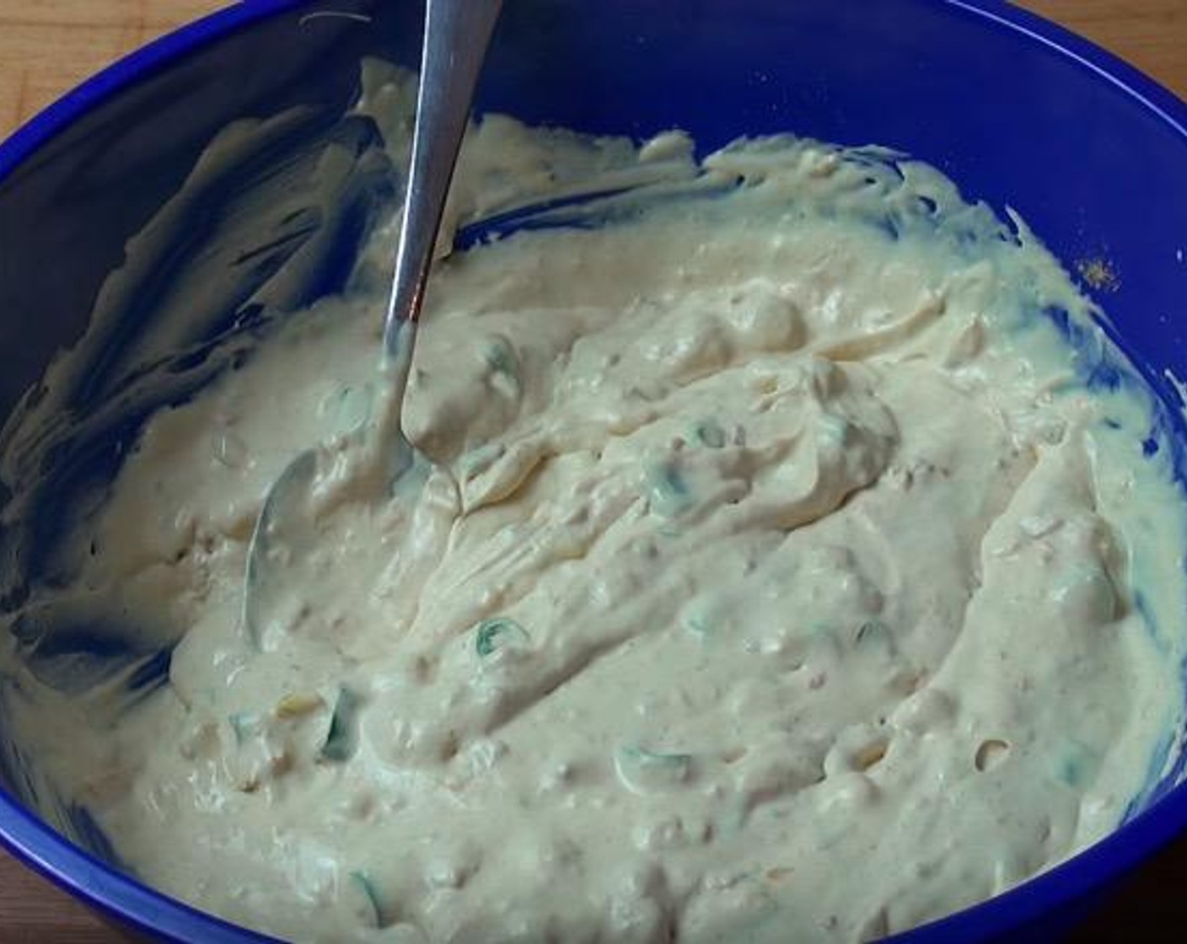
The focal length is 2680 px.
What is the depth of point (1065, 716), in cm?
49.6
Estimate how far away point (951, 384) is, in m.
0.56
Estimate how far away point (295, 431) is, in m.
0.56
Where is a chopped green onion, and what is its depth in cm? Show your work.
Position in the image: (652, 769)
Edges: (615, 767), (691, 772)
Apparent span = √((691 - 615)² + (772 - 767)²) = 76 px
Physical span ≈ 1.4 cm
Depth = focal length · physical span / apparent span = 2680 · 1.4 / 76 = 49.4 cm
